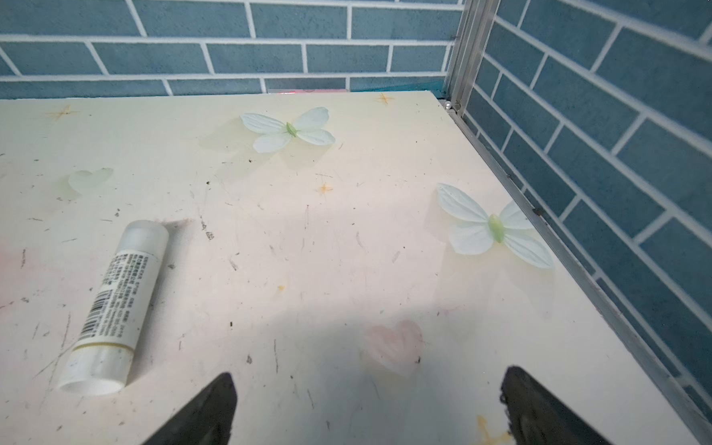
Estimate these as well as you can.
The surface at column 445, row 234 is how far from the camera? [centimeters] Close to 23.1 centimeters.
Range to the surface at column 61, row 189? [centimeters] That's 24.3 centimeters.
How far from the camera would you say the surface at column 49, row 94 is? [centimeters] 36.7 centimeters, roughly.
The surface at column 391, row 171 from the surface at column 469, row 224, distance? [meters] Straight line: 0.092 meters.
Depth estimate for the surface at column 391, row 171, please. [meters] Close to 0.281 meters.
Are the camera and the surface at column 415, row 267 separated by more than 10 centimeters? yes
